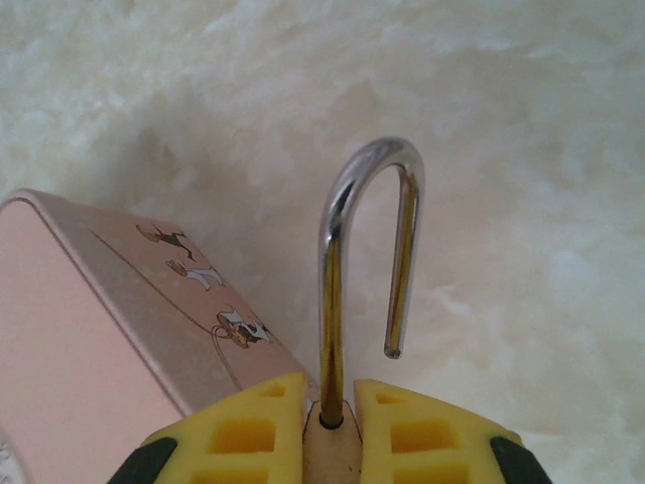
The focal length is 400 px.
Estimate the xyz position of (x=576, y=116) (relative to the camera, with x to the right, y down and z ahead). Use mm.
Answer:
(110, -56, 170)

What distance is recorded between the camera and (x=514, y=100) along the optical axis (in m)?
0.178

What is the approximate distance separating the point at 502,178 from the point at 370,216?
2.44 inches

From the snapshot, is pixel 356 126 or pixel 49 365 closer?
pixel 49 365

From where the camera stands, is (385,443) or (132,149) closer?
(385,443)

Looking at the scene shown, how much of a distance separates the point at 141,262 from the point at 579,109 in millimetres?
199

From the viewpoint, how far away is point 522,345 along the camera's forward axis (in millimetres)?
169

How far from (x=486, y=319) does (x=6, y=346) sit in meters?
0.193

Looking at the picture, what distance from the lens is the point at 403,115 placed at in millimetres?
193

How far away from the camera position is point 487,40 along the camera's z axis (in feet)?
0.603

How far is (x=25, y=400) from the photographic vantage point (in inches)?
5.55

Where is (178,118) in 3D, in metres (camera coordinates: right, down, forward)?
(-0.086, -0.076, 0.236)

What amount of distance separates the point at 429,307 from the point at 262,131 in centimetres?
12.7

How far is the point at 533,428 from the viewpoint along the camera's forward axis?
0.541ft

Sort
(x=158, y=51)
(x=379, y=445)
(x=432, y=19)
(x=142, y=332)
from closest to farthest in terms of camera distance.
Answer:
(x=379, y=445), (x=142, y=332), (x=432, y=19), (x=158, y=51)

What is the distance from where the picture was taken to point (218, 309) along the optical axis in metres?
0.184

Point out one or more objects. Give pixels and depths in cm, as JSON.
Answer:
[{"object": "tin", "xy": [91, 333], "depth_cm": 13.5}, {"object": "padlock", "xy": [331, 272], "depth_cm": 7.6}]

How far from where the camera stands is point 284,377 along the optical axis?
0.288 feet
